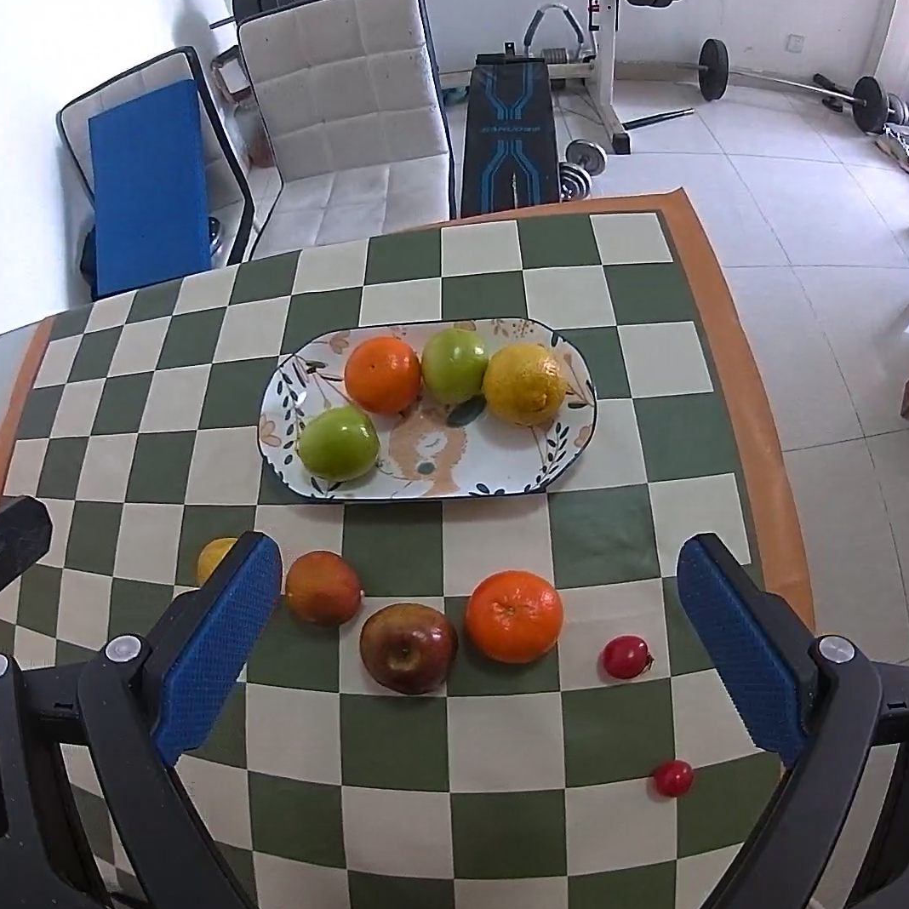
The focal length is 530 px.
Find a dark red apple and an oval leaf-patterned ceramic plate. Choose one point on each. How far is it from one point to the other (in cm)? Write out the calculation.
Dark red apple: pixel (407, 648), depth ≈ 28.6 cm
Oval leaf-patterned ceramic plate: pixel (570, 449), depth ≈ 37.3 cm
Difference in the image plane ≈ 15.6 cm
Depth difference = 37.3 − 28.6 = 8.7 cm
Straight-line distance = √(difference in the image plane² + depth difference²) = √(15.6² + 8.7²) = 17.9 cm
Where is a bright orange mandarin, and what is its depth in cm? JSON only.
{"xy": [512, 615], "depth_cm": 29.8}
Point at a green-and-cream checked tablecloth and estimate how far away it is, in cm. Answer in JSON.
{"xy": [481, 792], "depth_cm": 27.7}
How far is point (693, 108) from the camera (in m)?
1.80
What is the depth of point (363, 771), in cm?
28.8
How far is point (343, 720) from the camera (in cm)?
30.9
